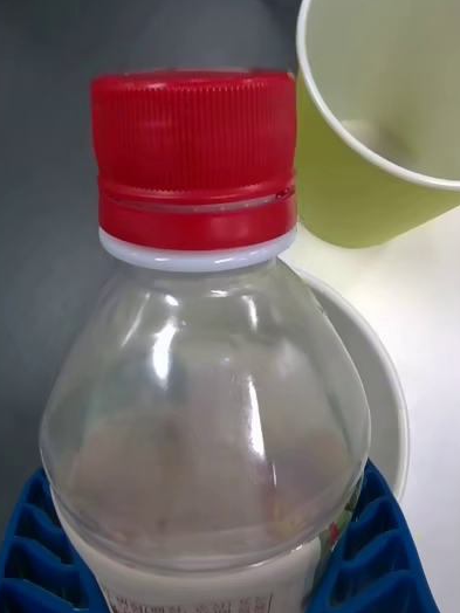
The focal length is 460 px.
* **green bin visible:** Yes.
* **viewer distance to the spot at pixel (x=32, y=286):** 1.26 m.
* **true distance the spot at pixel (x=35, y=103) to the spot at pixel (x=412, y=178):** 1.38 m.
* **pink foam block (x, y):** No pink foam block in view.
